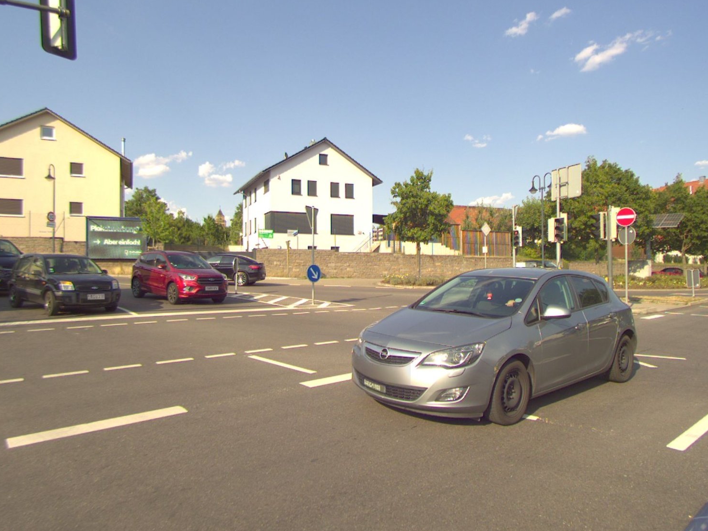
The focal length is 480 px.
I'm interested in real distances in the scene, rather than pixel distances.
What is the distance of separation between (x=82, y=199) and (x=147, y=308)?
1046 inches

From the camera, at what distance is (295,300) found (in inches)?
654

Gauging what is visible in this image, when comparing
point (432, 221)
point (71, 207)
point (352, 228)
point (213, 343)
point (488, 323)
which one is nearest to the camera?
point (488, 323)

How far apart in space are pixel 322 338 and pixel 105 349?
375cm

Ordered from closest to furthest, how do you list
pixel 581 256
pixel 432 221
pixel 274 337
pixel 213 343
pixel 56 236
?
pixel 213 343 < pixel 274 337 < pixel 432 221 < pixel 56 236 < pixel 581 256

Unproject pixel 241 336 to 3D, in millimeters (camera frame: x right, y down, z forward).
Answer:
(-2155, 1315, 9117)

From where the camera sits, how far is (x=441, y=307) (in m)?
5.55

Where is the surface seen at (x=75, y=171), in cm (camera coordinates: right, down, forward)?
(-2075, -672, 3490)

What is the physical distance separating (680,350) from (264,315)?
347 inches

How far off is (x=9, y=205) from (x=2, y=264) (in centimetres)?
2192

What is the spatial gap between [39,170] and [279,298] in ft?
88.6

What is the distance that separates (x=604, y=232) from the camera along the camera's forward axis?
17.1 m

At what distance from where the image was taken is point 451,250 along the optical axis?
46.6 metres

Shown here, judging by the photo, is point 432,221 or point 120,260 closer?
point 432,221

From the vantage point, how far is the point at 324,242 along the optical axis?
43.3 metres

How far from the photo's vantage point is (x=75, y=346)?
783 cm

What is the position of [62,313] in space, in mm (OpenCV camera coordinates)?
(-7349, 1175, 11811)

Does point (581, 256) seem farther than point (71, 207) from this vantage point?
Yes

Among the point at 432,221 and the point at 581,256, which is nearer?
the point at 432,221

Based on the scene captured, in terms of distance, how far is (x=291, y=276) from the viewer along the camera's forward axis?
111 ft

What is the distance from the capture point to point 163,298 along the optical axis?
16.3 metres

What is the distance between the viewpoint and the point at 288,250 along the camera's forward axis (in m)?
34.6

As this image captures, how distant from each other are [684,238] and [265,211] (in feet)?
113
